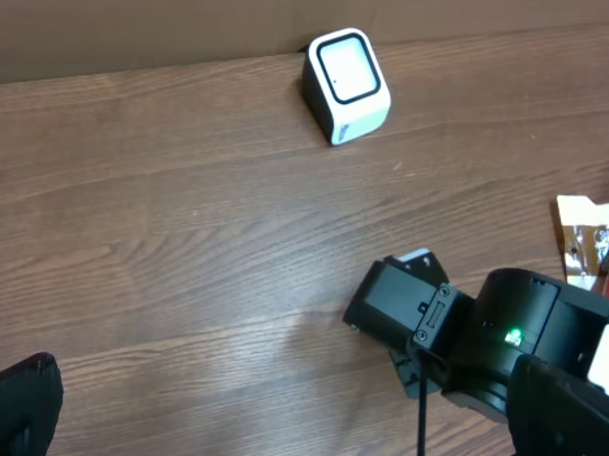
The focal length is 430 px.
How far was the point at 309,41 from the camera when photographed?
0.632 meters

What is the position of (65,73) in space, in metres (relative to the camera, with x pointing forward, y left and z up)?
(0.563, 0.331, 0.214)

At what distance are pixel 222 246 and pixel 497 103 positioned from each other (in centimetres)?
48.2

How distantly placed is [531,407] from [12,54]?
66.7 cm

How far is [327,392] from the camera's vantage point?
0.488 m

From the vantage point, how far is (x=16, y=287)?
46.6cm

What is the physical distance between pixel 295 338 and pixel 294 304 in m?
0.040

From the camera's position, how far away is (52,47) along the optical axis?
53.2 centimetres

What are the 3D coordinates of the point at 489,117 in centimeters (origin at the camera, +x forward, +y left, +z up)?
(66.3, -28.2, 16.9)

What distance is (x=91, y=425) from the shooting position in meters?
0.435

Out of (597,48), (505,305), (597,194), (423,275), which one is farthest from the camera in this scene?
(597,48)

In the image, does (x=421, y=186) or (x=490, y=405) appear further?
(x=421, y=186)

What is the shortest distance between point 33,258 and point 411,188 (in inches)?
19.35

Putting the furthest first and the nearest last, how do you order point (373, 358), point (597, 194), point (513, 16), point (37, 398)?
point (513, 16)
point (597, 194)
point (373, 358)
point (37, 398)

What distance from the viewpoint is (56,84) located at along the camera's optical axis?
55.9cm

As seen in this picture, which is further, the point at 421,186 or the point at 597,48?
the point at 597,48

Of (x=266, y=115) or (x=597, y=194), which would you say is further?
(x=597, y=194)

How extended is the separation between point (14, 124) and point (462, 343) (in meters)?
0.584

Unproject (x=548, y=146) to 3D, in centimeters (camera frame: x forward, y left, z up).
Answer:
(66.3, -37.0, 12.4)

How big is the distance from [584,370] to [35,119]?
630 millimetres

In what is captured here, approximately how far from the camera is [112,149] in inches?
21.34

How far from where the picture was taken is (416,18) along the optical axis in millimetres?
647

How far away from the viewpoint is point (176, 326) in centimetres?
48.3
